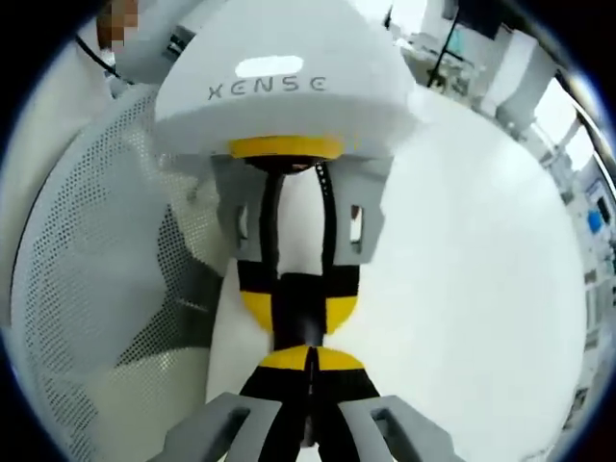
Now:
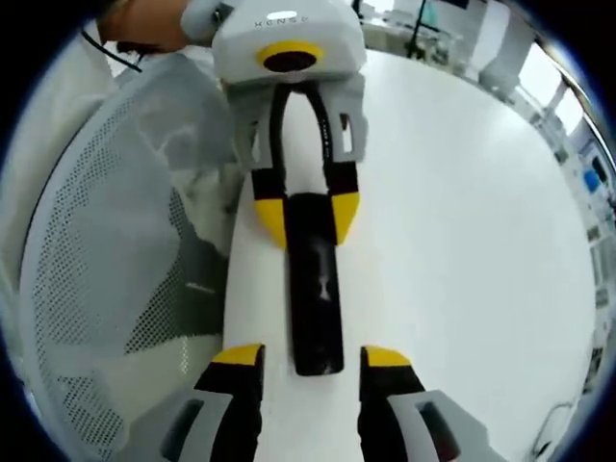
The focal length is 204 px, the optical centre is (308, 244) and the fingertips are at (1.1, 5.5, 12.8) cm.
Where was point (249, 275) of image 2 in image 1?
[232, 348]
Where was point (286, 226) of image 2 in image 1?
[273, 313]
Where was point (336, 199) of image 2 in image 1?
[330, 301]
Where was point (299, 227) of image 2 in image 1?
[288, 307]
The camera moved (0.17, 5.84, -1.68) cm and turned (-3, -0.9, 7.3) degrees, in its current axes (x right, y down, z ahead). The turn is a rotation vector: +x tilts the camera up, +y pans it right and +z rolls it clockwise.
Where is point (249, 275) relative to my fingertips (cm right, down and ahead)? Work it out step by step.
Match in image 1: (232, 348)
Lens distortion: too large to triangulate
Depth by eye ≈ 18.1 cm
Right of the camera ≈ -5.4 cm
Down from the camera ≈ 2.9 cm
Offset = (right, down, depth) − fingertips = (-5.4, 2.9, 18.1) − (1.1, 5.5, 12.8) = (-6.5, -2.6, 5.3) cm
If I closed now, would that point be between the fingertips? no
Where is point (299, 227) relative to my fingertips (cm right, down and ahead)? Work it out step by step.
Match in image 1: (288, 307)
Lens distortion: small
Without the rotation = (288, 307) rotated by (3, 0.9, -7.3) degrees = (299, 297)
Shift in y = 297 − 227 = 70 px
Pixels from centre = 297 − 244 = 53 px
Depth = (focal length × move down − pixels from centre × move ahead) ÷ shift = (204 × 5.84 − 53 × (-1.68)) ÷ 70 = (1191.36 − (-89.04)) ÷ 70 = 1280.4 ÷ 70 = 18.3 cm
Right of the camera = (x − centre x) × depth ÷ focal length = (299 − 308) × 18.3 ÷ 204 = -0.8 cm
Down from the camera = (y − centre y) × depth ÷ focal length = (227 − 244) × 18.3 ÷ 204 = -1.5 cm
Offset = (right, down, depth) − fingertips = (-0.8, -1.5, 18.3) − (1.1, 5.5, 12.8) = (-1.9, -7.0, 5.5) cm
If I closed now, would that point be between the fingertips? no
